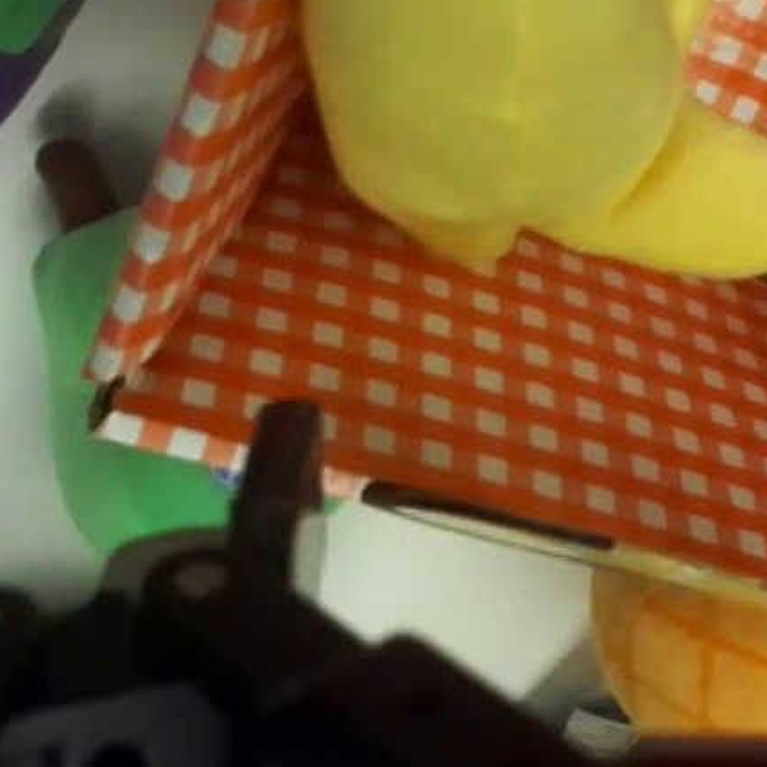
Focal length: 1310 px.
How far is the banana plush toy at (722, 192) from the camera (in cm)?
22.4
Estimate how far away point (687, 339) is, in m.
0.284
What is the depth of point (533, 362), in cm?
25.6
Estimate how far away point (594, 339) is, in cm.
27.0
